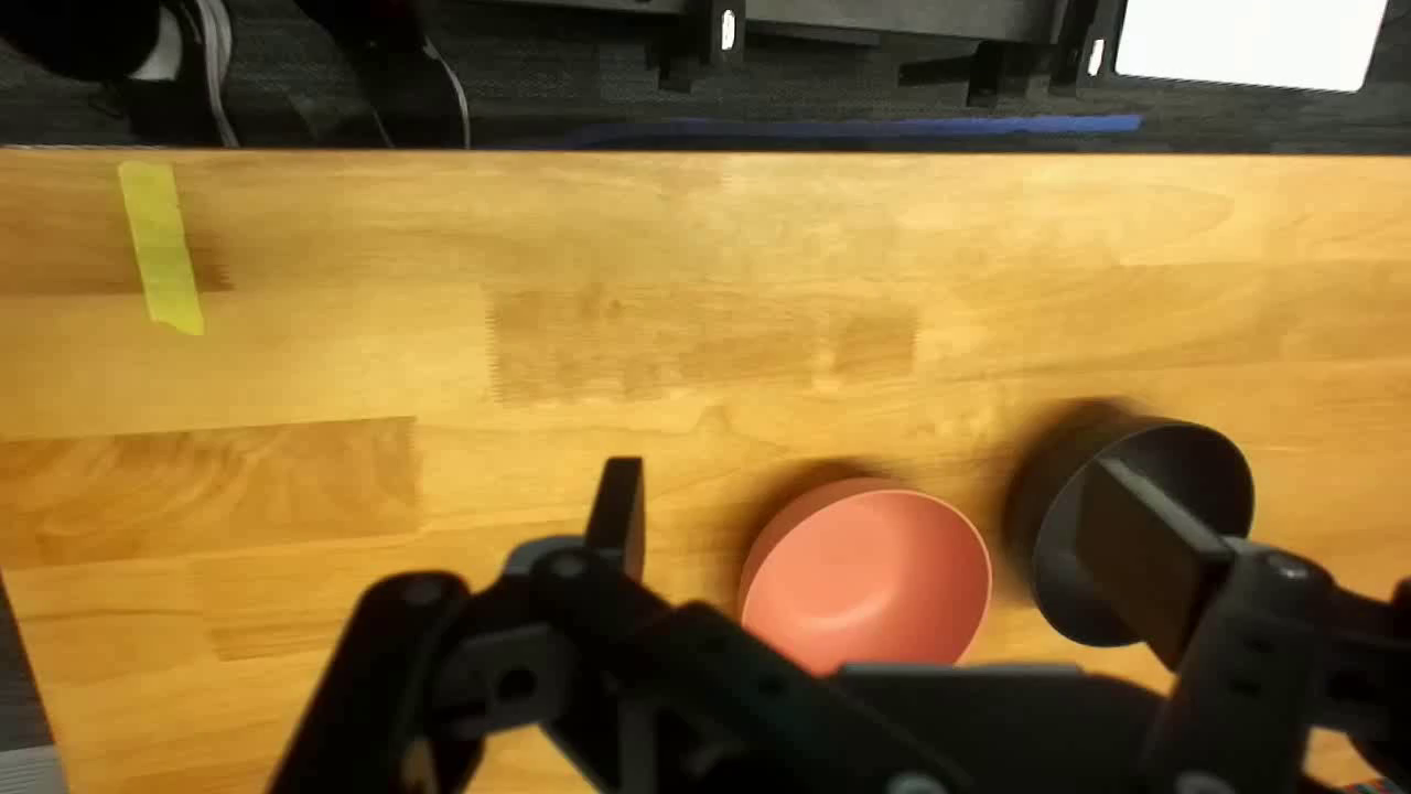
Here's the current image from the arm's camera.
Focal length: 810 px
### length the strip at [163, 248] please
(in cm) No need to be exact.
My estimate is 9 centimetres.

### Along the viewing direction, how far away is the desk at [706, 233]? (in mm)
Estimated at 480 millimetres.

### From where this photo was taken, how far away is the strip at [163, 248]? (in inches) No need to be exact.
Roughly 17 inches from the viewpoint.

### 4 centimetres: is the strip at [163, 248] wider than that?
no

